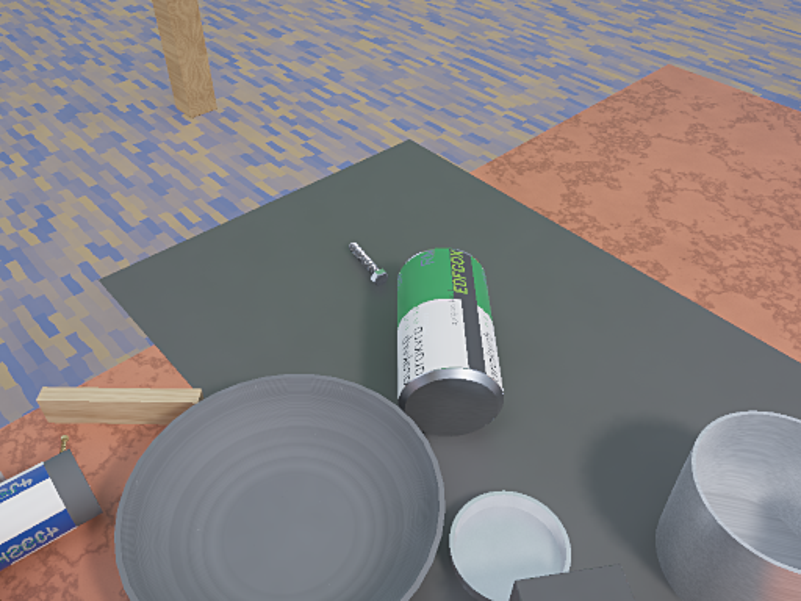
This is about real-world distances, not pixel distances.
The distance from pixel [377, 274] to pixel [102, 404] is 222 millimetres.
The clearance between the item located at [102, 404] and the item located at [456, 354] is 128 millimetres.
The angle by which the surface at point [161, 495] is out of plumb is 42 degrees.
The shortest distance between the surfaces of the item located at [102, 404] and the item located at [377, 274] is 166 millimetres.
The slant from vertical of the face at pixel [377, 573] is 56 degrees.
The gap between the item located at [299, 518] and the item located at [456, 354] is 7 millimetres.
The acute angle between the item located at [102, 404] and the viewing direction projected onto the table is 90 degrees.
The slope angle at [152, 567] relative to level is 49 degrees.
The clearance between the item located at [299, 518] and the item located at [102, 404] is 21 millimetres.
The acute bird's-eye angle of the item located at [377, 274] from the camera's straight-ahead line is 32 degrees.
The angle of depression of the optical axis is 43 degrees.
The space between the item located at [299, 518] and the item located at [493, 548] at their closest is 18 millimetres.
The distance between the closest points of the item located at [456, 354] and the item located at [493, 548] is 46 millimetres.
